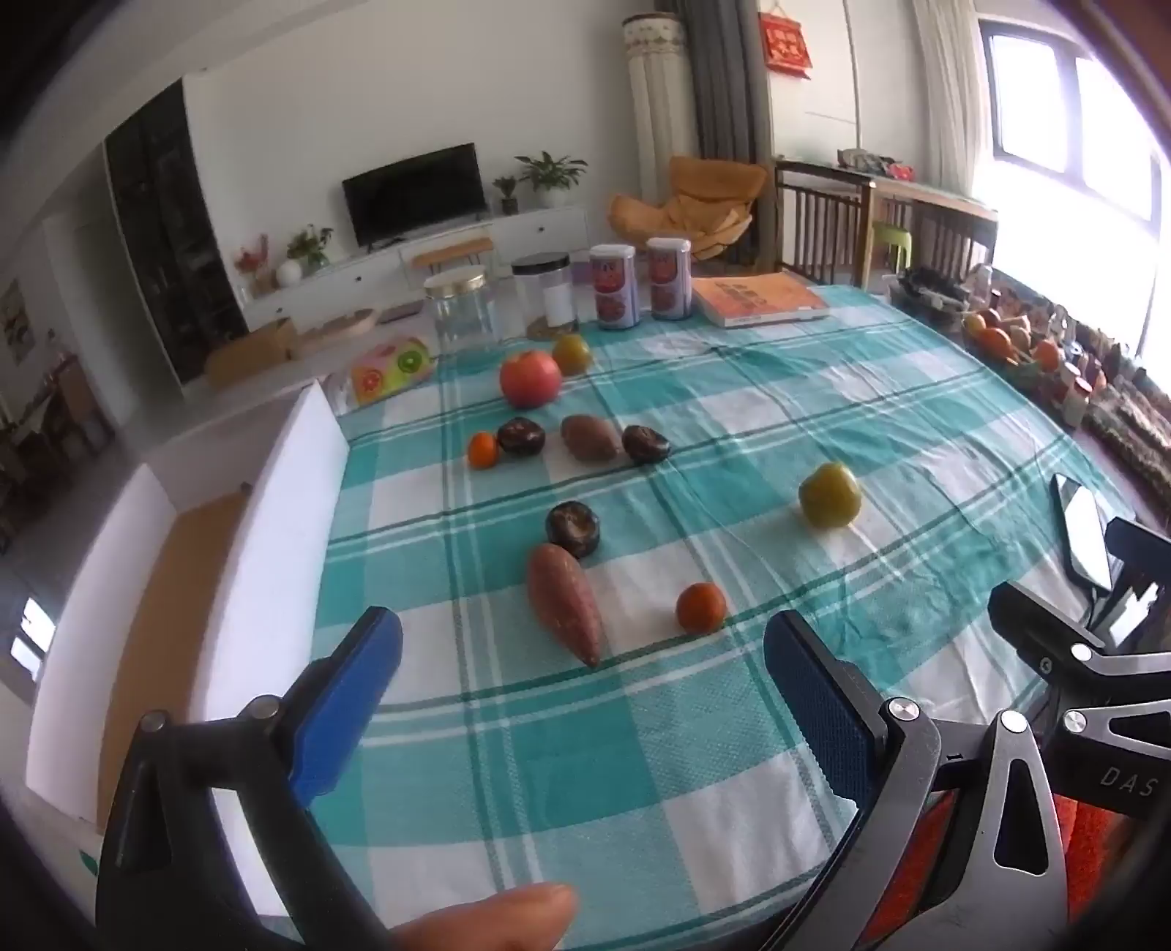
Q: Looking at this photo, is the orange at (701, 609) or the dark round fruit at (571, 523) farther from where the picture was taken?
A: The dark round fruit
Q: gripper aperture needed for the red fruit at (530, 377)? Roughly is fine.
A: About 66 mm
Q: Identify whichever of the green fruit at (831, 497) and the red fruit at (530, 377) lies farther from the camera.
A: The red fruit
